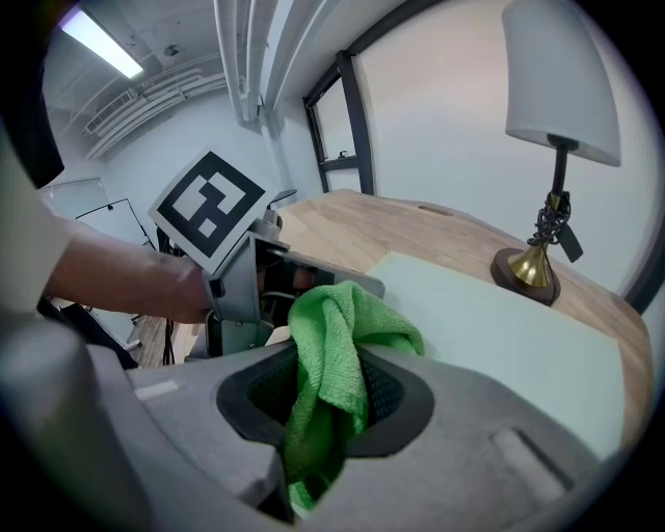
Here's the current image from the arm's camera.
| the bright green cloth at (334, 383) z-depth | 7.2 cm |
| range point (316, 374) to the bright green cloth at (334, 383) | 1.2 cm |
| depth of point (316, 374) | 7.8 cm |
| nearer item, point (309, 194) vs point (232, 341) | point (232, 341) |
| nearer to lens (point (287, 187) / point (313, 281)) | point (313, 281) |
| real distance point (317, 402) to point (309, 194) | 216.0 cm |
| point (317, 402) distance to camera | 7.2 cm |
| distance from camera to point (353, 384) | 7.1 cm |
